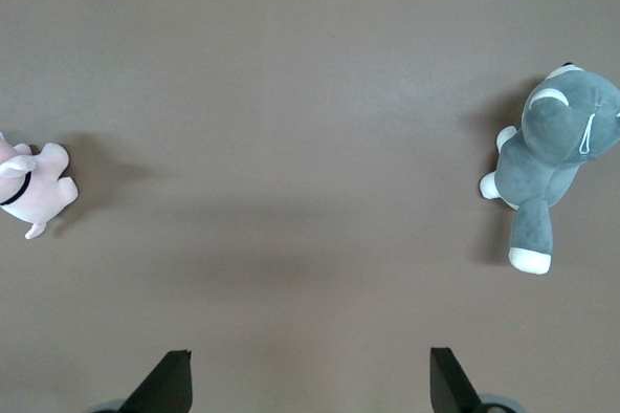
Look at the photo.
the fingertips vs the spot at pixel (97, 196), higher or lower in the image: lower
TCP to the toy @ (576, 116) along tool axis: 311 mm
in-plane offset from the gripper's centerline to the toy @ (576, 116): right 288 mm and up 128 mm
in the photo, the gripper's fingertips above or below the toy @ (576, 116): below
